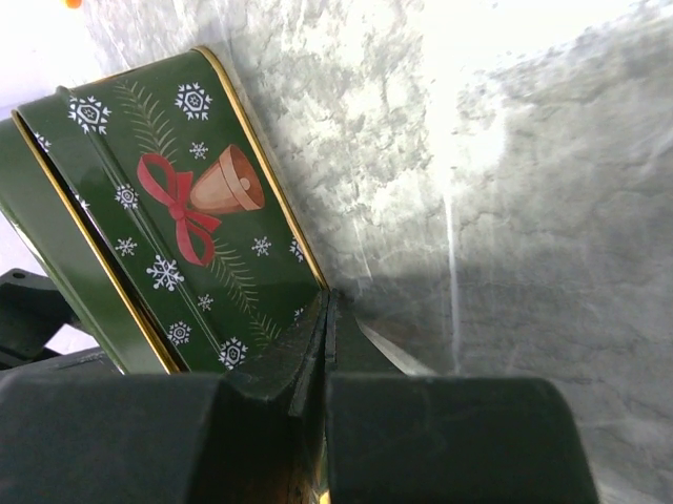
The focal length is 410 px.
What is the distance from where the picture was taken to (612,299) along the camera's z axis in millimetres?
65

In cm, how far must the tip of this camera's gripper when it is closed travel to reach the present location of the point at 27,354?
22.4

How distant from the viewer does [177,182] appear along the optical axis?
11.5 centimetres

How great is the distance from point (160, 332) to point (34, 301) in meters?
0.227

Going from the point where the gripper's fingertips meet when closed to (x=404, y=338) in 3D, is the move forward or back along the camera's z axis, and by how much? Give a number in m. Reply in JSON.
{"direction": "back", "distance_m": 0.024}

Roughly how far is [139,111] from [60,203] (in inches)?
1.23

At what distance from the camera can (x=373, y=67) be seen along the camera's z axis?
79mm

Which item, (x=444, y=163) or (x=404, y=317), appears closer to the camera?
(x=444, y=163)

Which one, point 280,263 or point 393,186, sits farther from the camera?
point 280,263

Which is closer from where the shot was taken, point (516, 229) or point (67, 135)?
point (516, 229)

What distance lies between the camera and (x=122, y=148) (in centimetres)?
10.8

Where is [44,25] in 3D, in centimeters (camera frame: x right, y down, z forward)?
(-23.2, -17.4, 31.7)

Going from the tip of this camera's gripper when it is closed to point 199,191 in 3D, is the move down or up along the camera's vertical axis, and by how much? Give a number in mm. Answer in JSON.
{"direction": "up", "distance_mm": 35}

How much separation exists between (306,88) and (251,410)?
0.257 feet

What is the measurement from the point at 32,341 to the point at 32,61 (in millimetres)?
359

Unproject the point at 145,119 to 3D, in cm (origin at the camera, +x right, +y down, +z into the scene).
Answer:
(-5.4, -3.5, 11.1)

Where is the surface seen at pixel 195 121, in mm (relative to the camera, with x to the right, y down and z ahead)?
(-42, -36, 117)

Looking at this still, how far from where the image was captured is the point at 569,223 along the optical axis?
64 millimetres

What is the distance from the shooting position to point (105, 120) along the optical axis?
0.106 meters

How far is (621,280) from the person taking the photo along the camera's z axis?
0.202 feet

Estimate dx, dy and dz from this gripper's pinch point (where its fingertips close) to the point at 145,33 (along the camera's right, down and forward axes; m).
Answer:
(-0.073, -0.104, 0.013)

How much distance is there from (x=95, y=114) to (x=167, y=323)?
0.193 feet

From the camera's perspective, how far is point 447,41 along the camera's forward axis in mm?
64

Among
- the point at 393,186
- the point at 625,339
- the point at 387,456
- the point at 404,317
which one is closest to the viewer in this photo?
the point at 387,456

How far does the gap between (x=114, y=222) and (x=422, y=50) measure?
88 millimetres

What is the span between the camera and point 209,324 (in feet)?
0.399

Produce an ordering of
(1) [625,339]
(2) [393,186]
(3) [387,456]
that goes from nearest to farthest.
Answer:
(3) [387,456] < (1) [625,339] < (2) [393,186]
